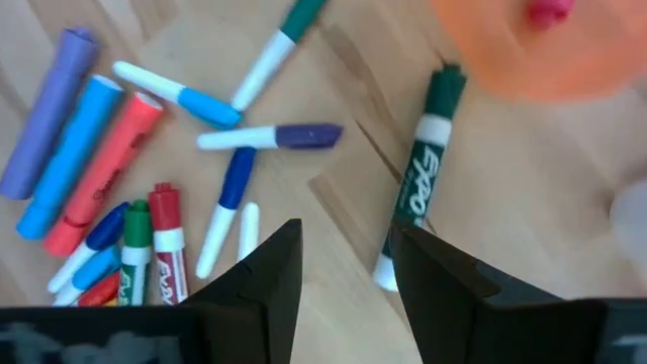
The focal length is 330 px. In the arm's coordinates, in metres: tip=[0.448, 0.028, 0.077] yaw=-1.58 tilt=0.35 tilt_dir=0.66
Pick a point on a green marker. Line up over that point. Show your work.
Green marker: at (418, 187)
Where the gripper would land: (371, 200)
Offset right in the image ≈ 0.026 m
Offset up in the image ≈ 0.010 m
Image right, in the arm's axes = (cos(yaw), sin(yaw)) = (cos(-1.58), sin(-1.58)) = (-0.009, -1.000)
Image up, in the arm's axes = (-sin(yaw), cos(yaw)) = (1.000, -0.009)
Move = offset right × image right + offset up × image up = 0.026 × (-0.009, -1.000) + 0.010 × (1.000, -0.009) = (0.010, -0.026) m
Goal = tip + move = (0.448, 0.028) + (0.010, -0.026) = (0.458, 0.002) m
Distance to move = √(0.010² + (-0.026)²) = 0.028 m
Already lined up (within 0.02 m)? 0.028 ≥ 0.02, so no
